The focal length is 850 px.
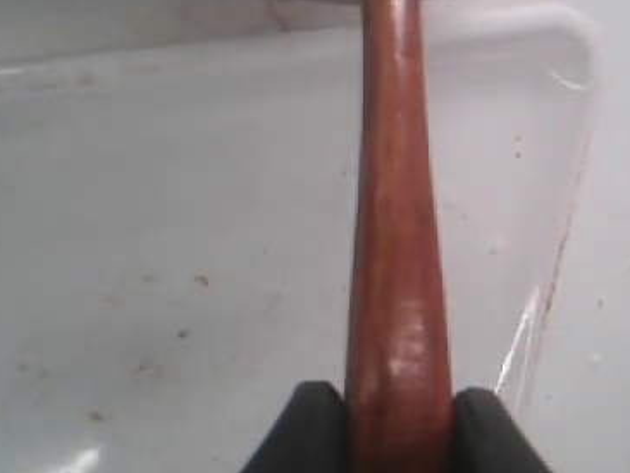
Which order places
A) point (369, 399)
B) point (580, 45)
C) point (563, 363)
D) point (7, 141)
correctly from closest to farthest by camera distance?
point (369, 399), point (7, 141), point (580, 45), point (563, 363)

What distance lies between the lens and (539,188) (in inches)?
11.58

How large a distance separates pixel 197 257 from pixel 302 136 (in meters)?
0.043

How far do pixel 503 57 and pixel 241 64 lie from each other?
0.089 m

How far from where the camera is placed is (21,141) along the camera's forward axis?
0.193 metres

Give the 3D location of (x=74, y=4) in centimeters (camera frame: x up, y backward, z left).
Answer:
(4.9, -18.7, 5.0)

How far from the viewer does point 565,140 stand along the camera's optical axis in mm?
291

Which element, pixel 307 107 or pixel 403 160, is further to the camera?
pixel 307 107

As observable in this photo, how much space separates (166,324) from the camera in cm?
23.4

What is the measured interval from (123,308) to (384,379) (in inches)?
5.14

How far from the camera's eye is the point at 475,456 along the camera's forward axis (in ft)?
0.322

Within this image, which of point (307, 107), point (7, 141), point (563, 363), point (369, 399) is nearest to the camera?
point (369, 399)

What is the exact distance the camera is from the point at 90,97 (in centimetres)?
19.7

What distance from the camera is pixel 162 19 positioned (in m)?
0.197

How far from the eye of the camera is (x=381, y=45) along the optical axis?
0.116 meters

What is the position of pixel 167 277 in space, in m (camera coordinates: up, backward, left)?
(-0.011, -0.228, 0.038)

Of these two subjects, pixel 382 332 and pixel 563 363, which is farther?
pixel 563 363

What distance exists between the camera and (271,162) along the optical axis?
23.0cm

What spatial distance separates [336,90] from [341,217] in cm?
3.9

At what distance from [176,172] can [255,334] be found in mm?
60

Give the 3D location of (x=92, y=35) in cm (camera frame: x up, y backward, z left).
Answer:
(4.3, -19.1, 4.8)

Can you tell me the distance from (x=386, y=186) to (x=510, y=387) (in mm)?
245

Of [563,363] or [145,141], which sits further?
[563,363]
